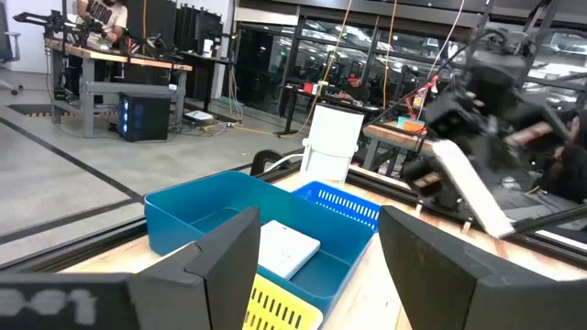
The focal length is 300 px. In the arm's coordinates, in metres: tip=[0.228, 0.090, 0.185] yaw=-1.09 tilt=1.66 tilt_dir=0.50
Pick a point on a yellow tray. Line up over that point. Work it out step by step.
Yellow tray: at (278, 312)
Spot straight below the gripper: below the image
Gap right in the image ≈ 0.008 m
Gap up in the image ≈ 0.127 m
Image right, in the arm's axes = (cos(yaw), sin(yaw)) = (cos(-1.09), sin(-1.09)) = (0.462, -0.887)
Image up, in the arm's axes = (-sin(yaw), cos(yaw)) = (0.887, 0.462)
Move = gap right · image right + gap up · image up = 0.008 · (0.462, -0.887) + 0.127 · (0.887, 0.462) = (0.116, 0.052) m
Goal = tip + move = (0.228, 0.090) + (0.116, 0.052) = (0.344, 0.142) m
Length of the move = √(0.116² + 0.052²) = 0.127 m
Already lined up (within 0.02 m)? 0.127 ≥ 0.02, so no
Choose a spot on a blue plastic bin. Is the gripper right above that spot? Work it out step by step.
Blue plastic bin: at (193, 206)
Spot straight below the gripper: below the image
Gap right in the image ≈ -0.132 m
Gap up in the image ≈ 0.306 m
Image right, in the arm's axes = (cos(yaw), sin(yaw)) = (cos(-1.09), sin(-1.09)) = (0.462, -0.887)
Image up, in the arm's axes = (-sin(yaw), cos(yaw)) = (0.887, 0.462)
Move = gap right · image right + gap up · image up = -0.132 · (0.462, -0.887) + 0.306 · (0.887, 0.462) = (0.210, 0.258) m
Goal = tip + move = (0.228, 0.090) + (0.210, 0.258) = (0.438, 0.348) m
Length of the move = √(0.210² + 0.258²) = 0.333 m
Lined up (within 0.02 m)? 0.333 ≥ 0.02, so no
